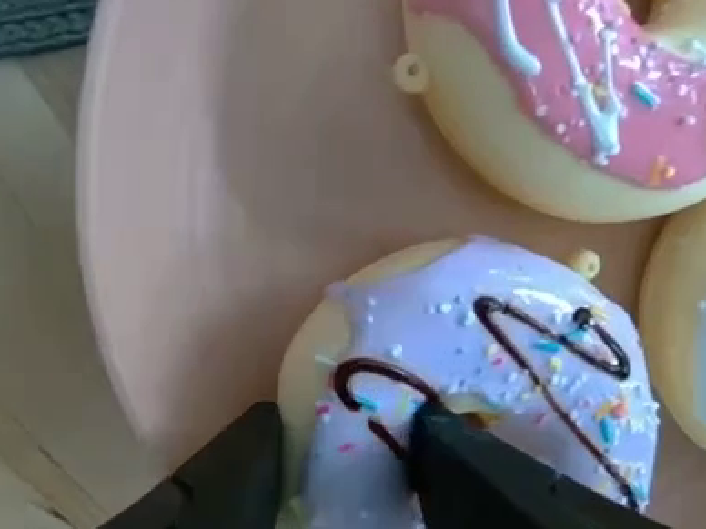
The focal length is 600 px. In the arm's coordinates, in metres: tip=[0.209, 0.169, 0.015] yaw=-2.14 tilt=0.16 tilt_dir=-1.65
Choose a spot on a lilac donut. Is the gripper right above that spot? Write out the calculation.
Lilac donut: pixel (503, 388)
Spot straight below the gripper: (356, 426)
Error right in the picture ~ 0.022 m
Error up in the picture ~ 0.012 m
Picture right, in the arm's axes = (cos(yaw), sin(yaw)) = (cos(-2.14), sin(-2.14)) = (-0.539, -0.842)
Picture up, in the arm's axes = (-sin(yaw), cos(yaw)) = (0.842, -0.539)
Move = error right * picture right + error up * picture up = 0.022 * (-0.539, -0.842) + 0.012 * (0.842, -0.539) = (-0.002, -0.025) m
Goal = tip + move = (0.209, 0.169) + (-0.002, -0.025) = (0.207, 0.144) m
Length of the move = sqrt((-0.002)**2 + (-0.025)**2) = 0.025 m
Lined up (within 0.02 m)? 0.025 >= 0.02, so no
